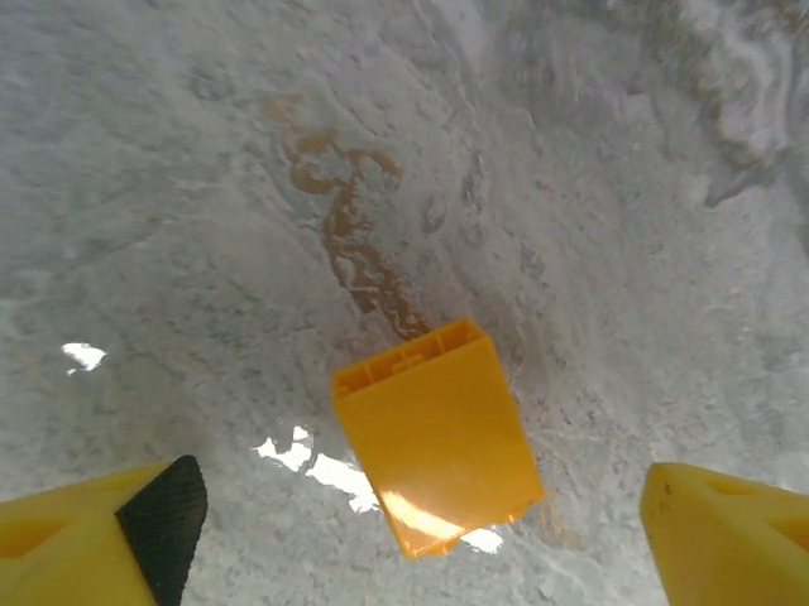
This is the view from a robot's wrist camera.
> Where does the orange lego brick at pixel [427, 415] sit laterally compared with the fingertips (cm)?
0.2 right
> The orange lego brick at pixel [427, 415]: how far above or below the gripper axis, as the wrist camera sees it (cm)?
1.3 up
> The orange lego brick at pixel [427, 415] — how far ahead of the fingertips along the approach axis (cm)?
0.6
